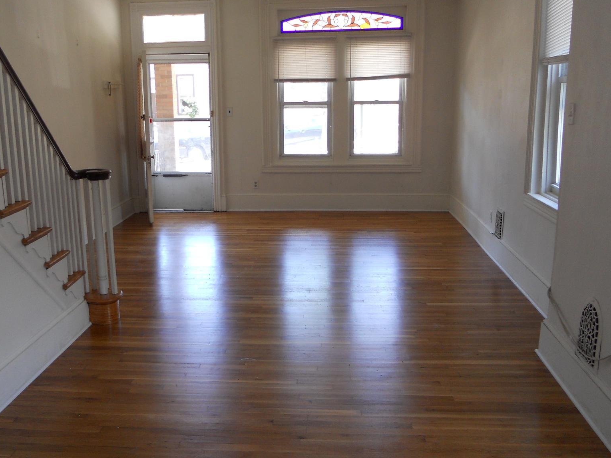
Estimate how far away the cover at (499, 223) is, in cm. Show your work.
Opposite edges: (500, 210), (497, 238)
Physical size ≈ 25.0 cm
Size in pixels = √((500 − 497)² + (238 − 210)²) = 28 px
Focal length ≈ 640 px
Distance from the camera = focal length × physical size ÷ size in pixels = 640 × 25.0 ÷ 28 = 571.4 cm
